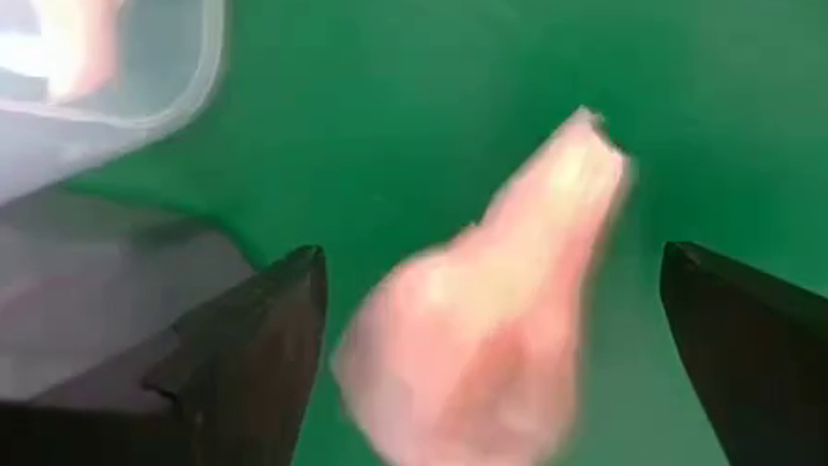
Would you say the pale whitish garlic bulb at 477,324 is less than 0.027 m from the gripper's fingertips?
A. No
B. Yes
B.
